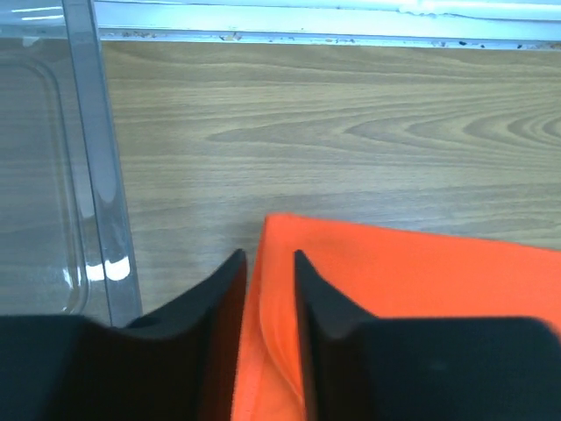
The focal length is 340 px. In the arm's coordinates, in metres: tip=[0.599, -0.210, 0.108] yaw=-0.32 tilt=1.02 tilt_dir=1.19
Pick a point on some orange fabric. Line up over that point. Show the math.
Orange fabric: at (400, 274)
Spot straight below the gripper: (261, 255)
Gap right in the picture: about 0.096 m
Gap up in the picture: about -0.013 m
Picture right, in the arm's axes = (cos(yaw), sin(yaw)) = (cos(-0.32), sin(-0.32)) = (0.949, -0.315)
Picture up, in the arm's axes = (-sin(yaw), cos(yaw)) = (0.315, 0.949)
Move = gap right * picture right + gap up * picture up = 0.096 * (0.949, -0.315) + (-0.013) * (0.315, 0.949) = (0.087, -0.043) m
New position = tip + move = (0.599, -0.210) + (0.087, -0.043) = (0.686, -0.253) m
Length of the move = sqrt(0.087^2 + (-0.043)^2) = 0.097 m
Lined up before the move (within 0.02 m)? 0.097 >= 0.02, so no
